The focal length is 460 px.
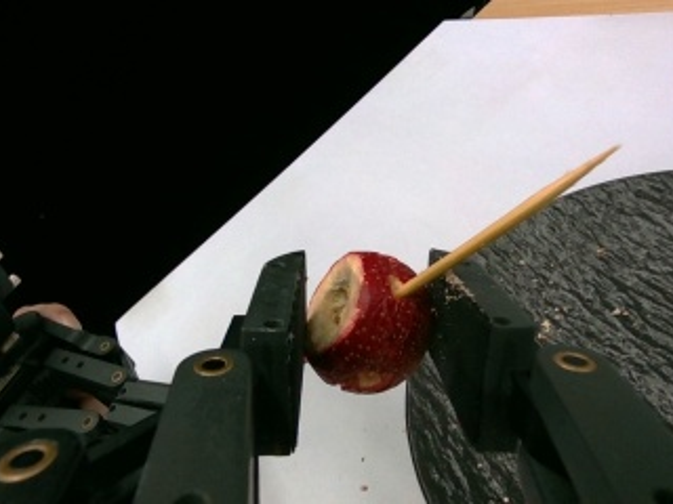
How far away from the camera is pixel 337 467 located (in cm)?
24.6

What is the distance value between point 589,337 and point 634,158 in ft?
0.412

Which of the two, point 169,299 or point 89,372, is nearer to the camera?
point 89,372

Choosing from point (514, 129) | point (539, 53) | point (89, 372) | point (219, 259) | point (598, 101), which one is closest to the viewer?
point (89, 372)

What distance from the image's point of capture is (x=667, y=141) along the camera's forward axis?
260 millimetres

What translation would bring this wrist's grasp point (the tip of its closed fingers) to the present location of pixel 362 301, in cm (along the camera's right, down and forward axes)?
(-0.4, 0.3, -2.5)

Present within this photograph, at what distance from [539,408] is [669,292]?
17.8 cm

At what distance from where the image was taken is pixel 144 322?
0.456 metres

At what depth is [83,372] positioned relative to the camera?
0.207m

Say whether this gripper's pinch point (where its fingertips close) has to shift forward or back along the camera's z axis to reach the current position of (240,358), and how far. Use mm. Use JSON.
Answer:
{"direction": "back", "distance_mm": 45}

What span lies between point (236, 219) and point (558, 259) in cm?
34.2

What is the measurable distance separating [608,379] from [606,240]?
190 mm

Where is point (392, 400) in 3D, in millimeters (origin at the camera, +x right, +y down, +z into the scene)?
(31, 82, 252)

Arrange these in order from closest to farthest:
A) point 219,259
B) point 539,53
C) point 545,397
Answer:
point 545,397
point 539,53
point 219,259

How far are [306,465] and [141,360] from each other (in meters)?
0.224

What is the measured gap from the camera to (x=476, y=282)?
0.270 feet

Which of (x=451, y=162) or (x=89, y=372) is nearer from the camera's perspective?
(x=89, y=372)

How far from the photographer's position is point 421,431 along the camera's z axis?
209 millimetres

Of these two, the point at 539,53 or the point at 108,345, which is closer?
the point at 108,345

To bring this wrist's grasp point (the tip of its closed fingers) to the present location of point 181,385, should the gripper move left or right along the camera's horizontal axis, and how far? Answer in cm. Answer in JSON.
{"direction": "left", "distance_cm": 2.9}

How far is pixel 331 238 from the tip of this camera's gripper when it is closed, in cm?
26.9

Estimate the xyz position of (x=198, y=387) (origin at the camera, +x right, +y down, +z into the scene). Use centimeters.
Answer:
(-1.8, 1.8, 6.1)

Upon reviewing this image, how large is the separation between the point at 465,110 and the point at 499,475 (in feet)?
0.972

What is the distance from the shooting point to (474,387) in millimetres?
76

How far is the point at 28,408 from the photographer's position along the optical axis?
20.0cm

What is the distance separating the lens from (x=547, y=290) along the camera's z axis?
228 millimetres

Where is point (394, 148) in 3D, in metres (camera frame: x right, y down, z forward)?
(0.052, -0.094, 0.412)
